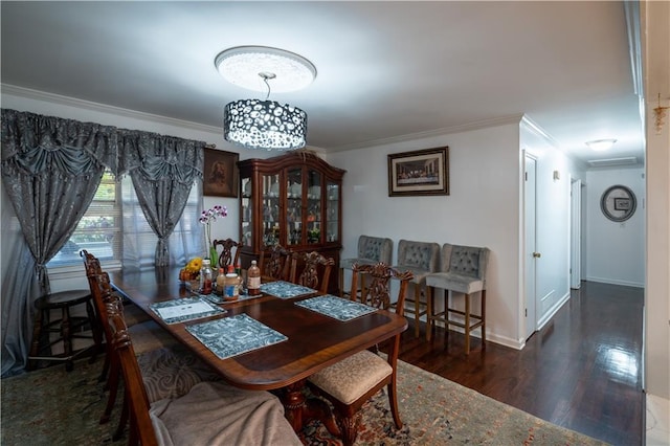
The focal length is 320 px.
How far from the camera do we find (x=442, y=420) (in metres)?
2.06

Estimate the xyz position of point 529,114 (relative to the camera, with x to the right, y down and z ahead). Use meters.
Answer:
(1.89, -1.05, 3.09)

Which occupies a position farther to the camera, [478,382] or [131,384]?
[478,382]

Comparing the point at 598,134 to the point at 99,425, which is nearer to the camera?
the point at 99,425

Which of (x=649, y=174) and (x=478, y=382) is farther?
(x=478, y=382)

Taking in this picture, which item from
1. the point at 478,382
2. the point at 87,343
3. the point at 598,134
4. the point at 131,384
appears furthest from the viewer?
the point at 598,134

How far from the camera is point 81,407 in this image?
2178mm

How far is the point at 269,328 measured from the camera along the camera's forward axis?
162 centimetres

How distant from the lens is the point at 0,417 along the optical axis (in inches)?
82.0

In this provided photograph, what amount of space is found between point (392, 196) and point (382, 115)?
1.28 metres

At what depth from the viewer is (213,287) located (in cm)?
231

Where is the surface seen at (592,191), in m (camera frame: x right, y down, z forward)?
(5.05, -0.63, 6.25)

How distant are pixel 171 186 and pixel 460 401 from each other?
331 centimetres

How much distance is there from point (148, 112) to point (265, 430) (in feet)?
10.5

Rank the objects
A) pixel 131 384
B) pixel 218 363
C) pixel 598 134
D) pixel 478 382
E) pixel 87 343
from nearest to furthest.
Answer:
pixel 131 384 → pixel 218 363 → pixel 478 382 → pixel 87 343 → pixel 598 134

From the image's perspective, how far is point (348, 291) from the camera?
15.7 feet

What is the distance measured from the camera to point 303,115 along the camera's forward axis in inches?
86.2

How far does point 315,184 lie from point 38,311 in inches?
124

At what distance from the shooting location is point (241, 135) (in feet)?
6.81

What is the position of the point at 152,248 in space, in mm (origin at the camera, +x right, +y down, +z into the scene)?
(-1923, 270, 3350)

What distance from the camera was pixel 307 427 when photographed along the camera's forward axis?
6.56 feet

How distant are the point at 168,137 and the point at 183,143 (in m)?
0.16

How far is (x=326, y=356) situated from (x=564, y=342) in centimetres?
323
